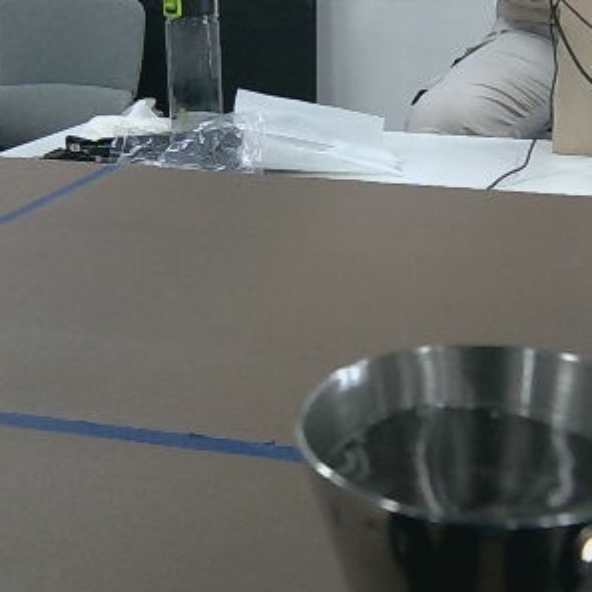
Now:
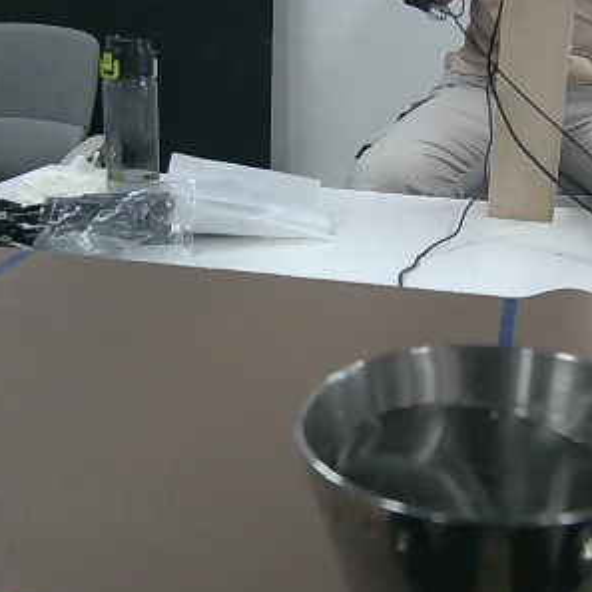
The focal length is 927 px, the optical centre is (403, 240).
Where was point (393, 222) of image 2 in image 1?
[458, 158]
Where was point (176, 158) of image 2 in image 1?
[242, 94]
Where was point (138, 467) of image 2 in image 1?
[261, 333]
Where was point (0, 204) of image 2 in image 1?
[71, 139]
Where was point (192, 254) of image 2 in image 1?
hidden
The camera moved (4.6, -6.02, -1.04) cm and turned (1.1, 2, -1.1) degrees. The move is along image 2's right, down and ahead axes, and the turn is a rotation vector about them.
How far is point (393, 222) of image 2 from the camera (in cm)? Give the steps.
Same point in image 1: (458, 158)
Lens distortion: small
Without the rotation = (458, 158) rotated by (-1.1, -2, 1.1) degrees = (427, 177)
Shift in y = 177 - 222 = -45 px
Pixels from centre = 177 - 240 = -63 px
Depth = (focal length * move down - pixels from centre * move ahead) / shift = (927 * (-6.02) - (-63) * (-1.04)) / (-45) = (-5580.54 - 65.52) / (-45) = -5646.06 / (-45) = 125.5 cm
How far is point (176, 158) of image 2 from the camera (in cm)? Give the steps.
Same point in image 1: (242, 94)
Lens distortion: small
Without the rotation = (242, 94) rotated by (-1.1, -2, 1.1) degrees = (212, 108)
Shift in y = 108 - 158 = -50 px
Pixels from centre = 108 - 240 = -132 px
Depth = (focal length * move down - pixels from centre * move ahead) / shift = (927 * (-6.02) - (-132) * (-1.04)) / (-50) = (-5580.54 - 137.28) / (-50) = -5717.82 / (-50) = 114.4 cm
